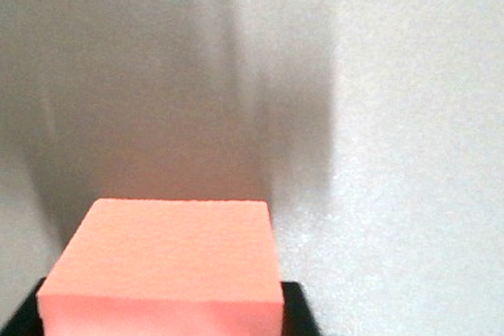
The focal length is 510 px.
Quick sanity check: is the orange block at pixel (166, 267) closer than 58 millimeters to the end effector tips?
Yep.

